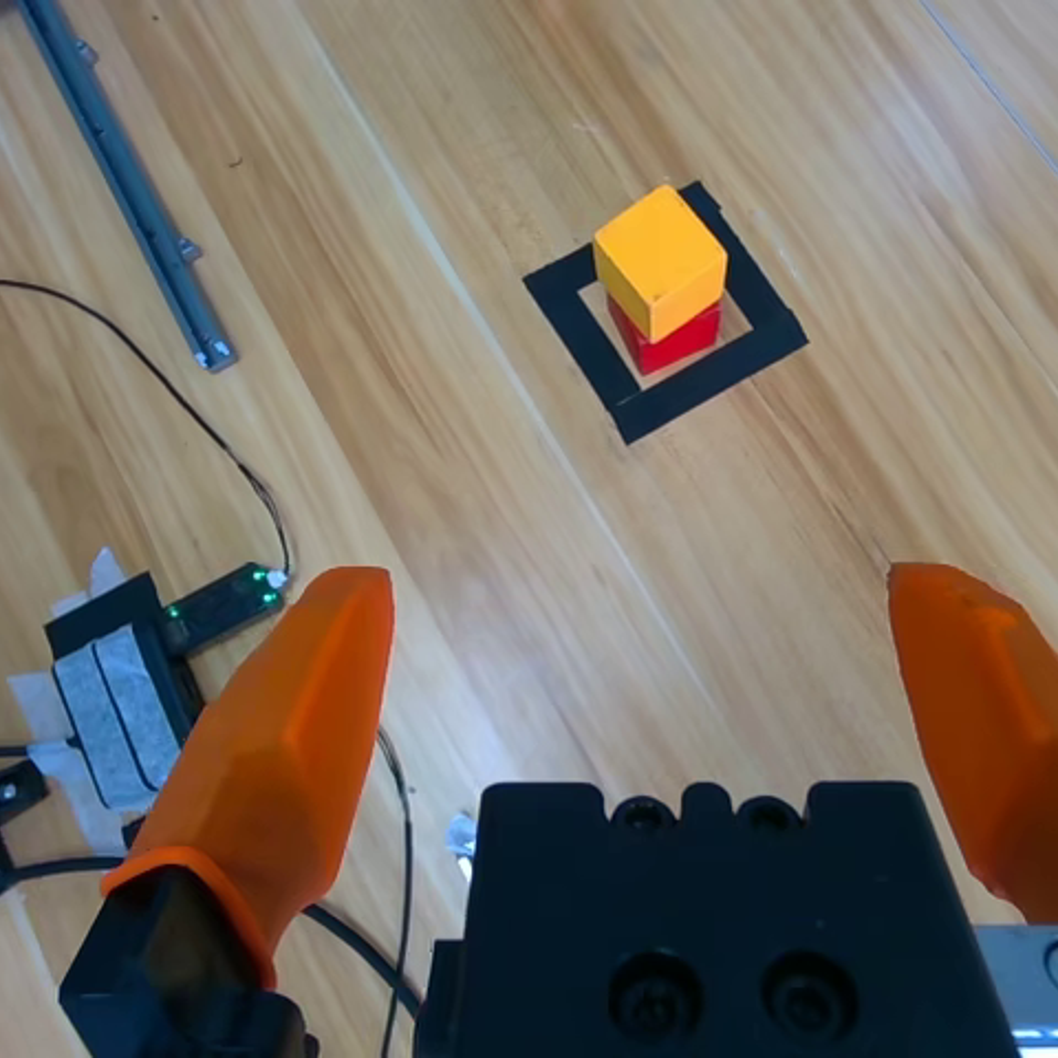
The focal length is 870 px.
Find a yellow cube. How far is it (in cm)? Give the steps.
Pixel: (660, 263)
Opposite edges: (623, 215), (697, 313)
Span in the image = sqrt((697 - 623)^2 + (313 - 215)^2) = 123 px
Physical span ≈ 5.1 cm
Depth = focal length * physical span / span in the image = 870 * 5.1 / 123 = 36.1 cm
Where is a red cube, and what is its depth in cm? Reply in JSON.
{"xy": [699, 331], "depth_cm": 39.8}
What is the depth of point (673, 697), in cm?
39.2
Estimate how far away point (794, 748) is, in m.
0.386
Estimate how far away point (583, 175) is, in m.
0.440
